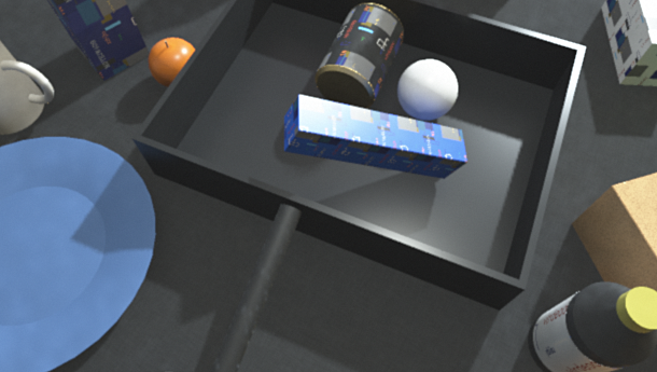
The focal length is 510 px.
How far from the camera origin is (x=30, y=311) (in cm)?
50.2

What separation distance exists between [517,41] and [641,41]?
148 mm

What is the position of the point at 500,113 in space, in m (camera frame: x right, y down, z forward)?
(0.208, -0.087, 0.610)

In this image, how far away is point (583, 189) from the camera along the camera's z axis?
22.26 inches

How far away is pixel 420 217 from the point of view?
0.547 m

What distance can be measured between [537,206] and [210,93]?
394 mm

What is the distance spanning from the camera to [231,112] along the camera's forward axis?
0.612 metres

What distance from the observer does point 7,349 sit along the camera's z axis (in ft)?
1.568

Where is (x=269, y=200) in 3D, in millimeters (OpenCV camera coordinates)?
(-58, 14, 500)

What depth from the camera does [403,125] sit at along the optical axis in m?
0.508

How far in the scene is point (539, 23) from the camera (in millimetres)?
682

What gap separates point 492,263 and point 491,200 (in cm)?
7.4

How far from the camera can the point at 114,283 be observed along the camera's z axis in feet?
1.661

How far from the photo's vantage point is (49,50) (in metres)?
0.663

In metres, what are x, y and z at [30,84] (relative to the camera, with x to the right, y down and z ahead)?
(-0.349, -0.119, 0.597)
